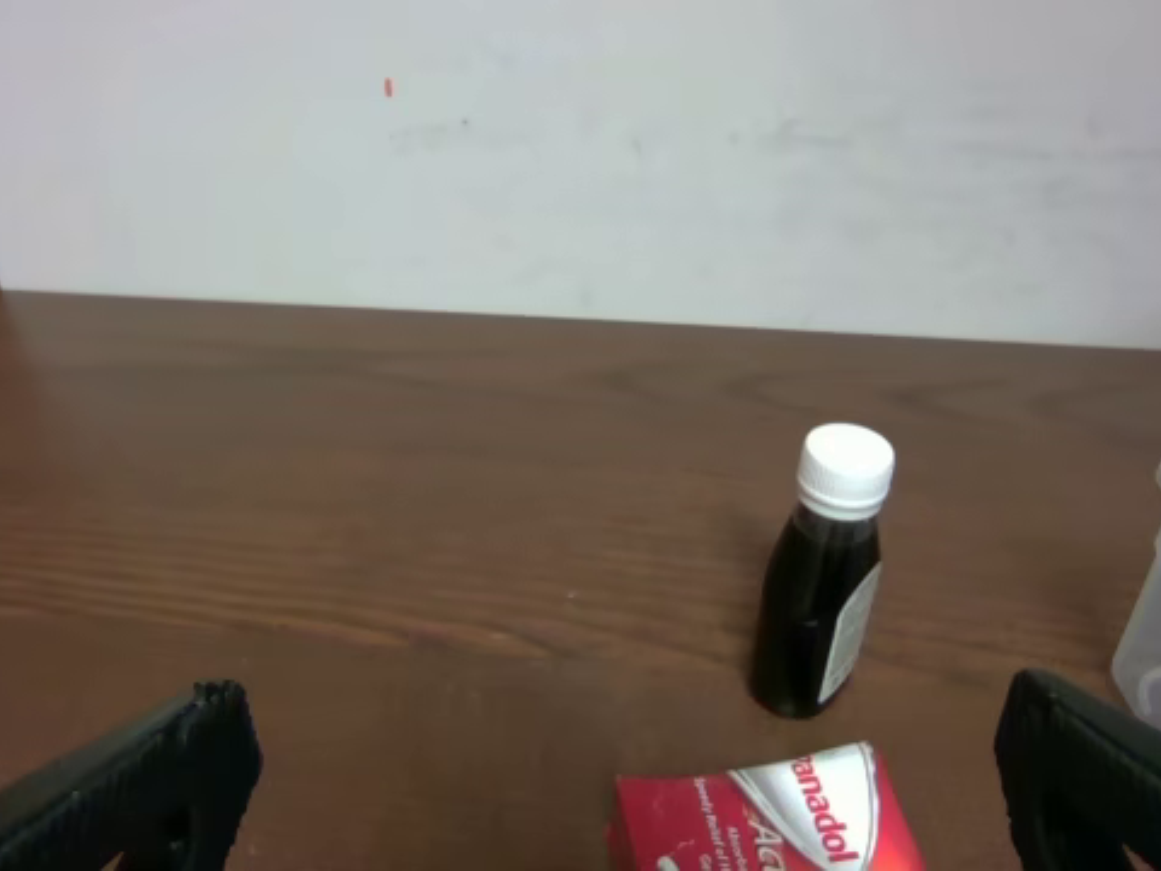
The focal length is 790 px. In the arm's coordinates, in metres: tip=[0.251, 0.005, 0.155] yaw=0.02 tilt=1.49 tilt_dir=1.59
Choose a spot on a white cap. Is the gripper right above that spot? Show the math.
White cap: at (847, 456)
Where the gripper would land: below the image
Error right in the image ≈ 0.081 m
Error up in the image ≈ 0.151 m
Image right, in the arm's axes = (cos(yaw), sin(yaw)) = (cos(0.02), sin(0.02)) = (1.000, 0.020)
Image up, in the arm's axes = (-sin(yaw), cos(yaw)) = (-0.020, 1.000)
Move = error right × image right + error up × image up = 0.081 × (1.000, 0.020) + 0.151 × (-0.020, 1.000) = (0.078, 0.153) m
New position = tip + move = (0.251, 0.005) + (0.078, 0.153) = (0.329, 0.158) m
Distance to move = √(0.078² + 0.153²) = 0.172 m
Lined up (within 0.02 m)? 0.172 ≥ 0.02, so no
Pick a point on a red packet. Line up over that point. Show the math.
Red packet: at (792, 814)
Where the gripper would land: below the image
Error right in the image ≈ 0.061 m
Error up in the image ≈ 0.075 m
Image right, in the arm's axes = (cos(yaw), sin(yaw)) = (cos(0.02), sin(0.02)) = (1.000, 0.020)
Image up, in the arm's axes = (-sin(yaw), cos(yaw)) = (-0.020, 1.000)
Move = error right × image right + error up × image up = 0.061 × (1.000, 0.020) + 0.075 × (-0.020, 1.000) = (0.059, 0.076) m
New position = tip + move = (0.251, 0.005) + (0.059, 0.076) = (0.310, 0.081) m
Distance to move = √(0.059² + 0.076²) = 0.096 m
Lined up already (within 0.02 m)? 0.096 ≥ 0.02, so no
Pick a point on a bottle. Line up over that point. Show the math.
Bottle: at (826, 564)
Where the gripper would land: below the image
Error right in the image ≈ 0.079 m
Error up in the image ≈ 0.142 m
Image right, in the arm's axes = (cos(yaw), sin(yaw)) = (cos(0.02), sin(0.02)) = (1.000, 0.020)
Image up, in the arm's axes = (-sin(yaw), cos(yaw)) = (-0.020, 1.000)
Move = error right × image right + error up × image up = 0.079 × (1.000, 0.020) + 0.142 × (-0.020, 1.000) = (0.076, 0.144) m
New position = tip + move = (0.251, 0.005) + (0.076, 0.144) = (0.327, 0.149) m
Distance to move = √(0.076² + 0.144²) = 0.163 m
Lined up already (within 0.02 m)? 0.163 ≥ 0.02, so no
